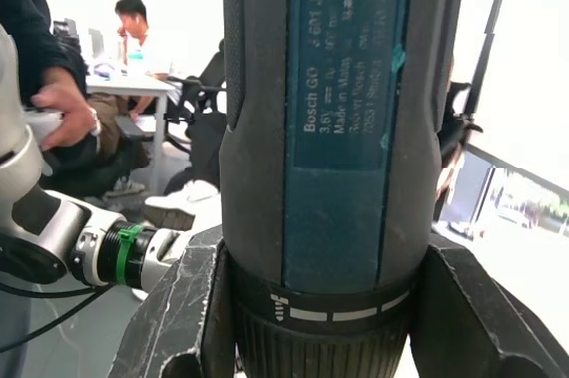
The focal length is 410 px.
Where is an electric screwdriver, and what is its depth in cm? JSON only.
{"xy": [342, 25], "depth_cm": 5.7}
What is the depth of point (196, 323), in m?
0.060
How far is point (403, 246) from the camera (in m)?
0.069
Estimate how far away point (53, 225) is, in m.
0.340
